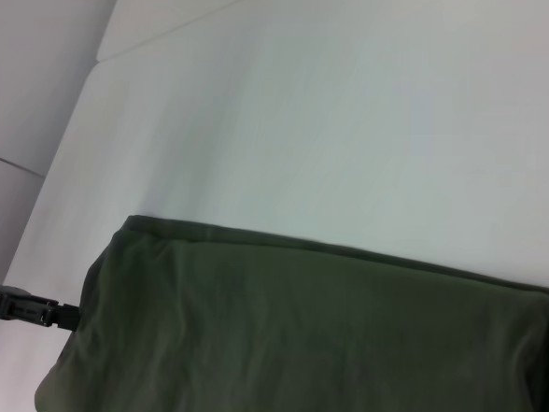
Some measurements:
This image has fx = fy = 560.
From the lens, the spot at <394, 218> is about 36.0 centimetres away.
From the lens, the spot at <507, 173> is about 31.3 centimetres away.
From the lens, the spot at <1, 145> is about 94.7 centimetres away.
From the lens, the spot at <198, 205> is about 54.3 centimetres away.
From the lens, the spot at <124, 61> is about 85.3 centimetres away.
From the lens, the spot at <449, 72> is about 37.3 centimetres away.
